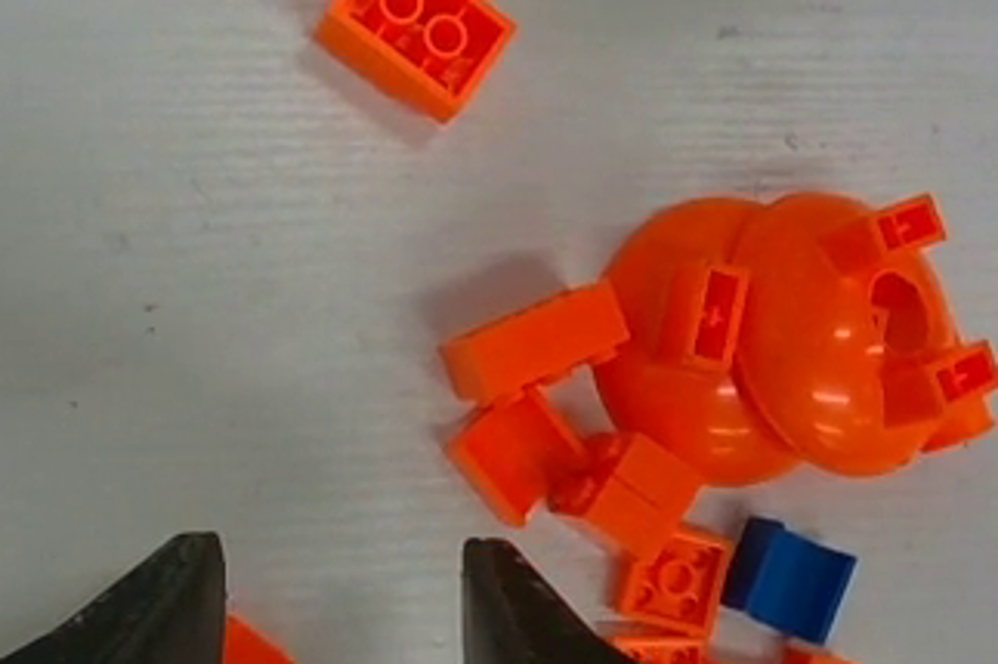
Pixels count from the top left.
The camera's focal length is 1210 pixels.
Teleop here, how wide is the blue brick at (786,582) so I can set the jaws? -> 0.018 m
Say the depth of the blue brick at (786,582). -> 0.194 m
